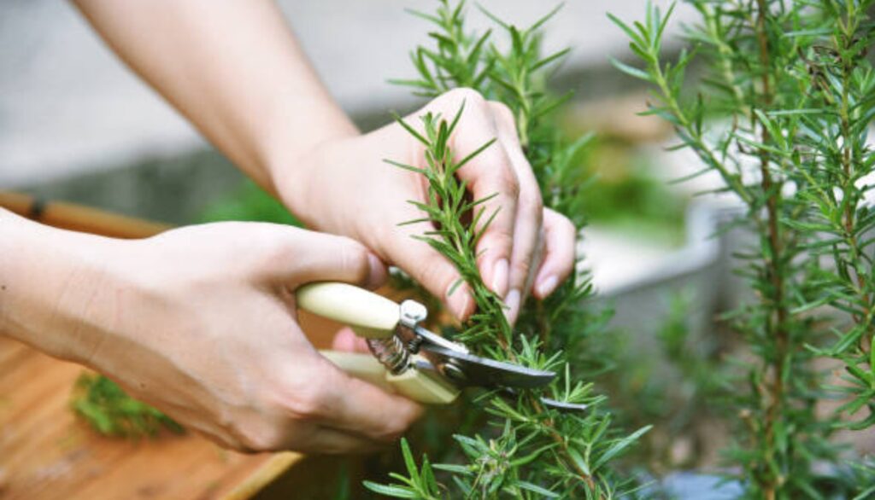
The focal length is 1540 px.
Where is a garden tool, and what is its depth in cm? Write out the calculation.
Location: (411, 348)
Opposite edges: (296, 295), (584, 408)
Span in pixels = √((584 - 296)² + (408 - 295)²) = 309 px
Physical span ≈ 15.0 cm
Depth = focal length × physical span / span in pixels = 1540 × 15.0 / 309 = 74.8 cm
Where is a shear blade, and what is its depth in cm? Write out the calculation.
Location: (492, 370)
Opposite edges: (422, 348), (548, 383)
Span in pixels = √((548 - 422)² + (383 - 348)²) = 131 px
Physical span ≈ 5.9 cm
Depth = focal length × physical span / span in pixels = 1540 × 5.9 / 131 = 69.4 cm
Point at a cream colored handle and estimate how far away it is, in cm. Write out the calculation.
Location: (391, 382)
Opposite edges: (321, 352), (458, 396)
Span in pixels = √((458 - 321)² + (396 - 352)²) = 144 px
Physical span ≈ 7.4 cm
Depth = focal length × physical span / span in pixels = 1540 × 7.4 / 144 = 79.1 cm
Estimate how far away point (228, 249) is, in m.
0.757
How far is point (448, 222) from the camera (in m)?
0.688
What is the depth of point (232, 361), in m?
0.777
